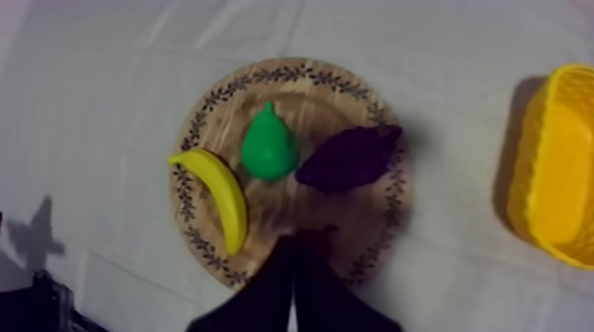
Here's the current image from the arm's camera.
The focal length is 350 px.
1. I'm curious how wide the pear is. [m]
Looks like 0.065 meters.
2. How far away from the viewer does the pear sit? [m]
0.379 meters from the camera.
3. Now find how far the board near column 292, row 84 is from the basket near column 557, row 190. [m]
I get 0.380 meters.
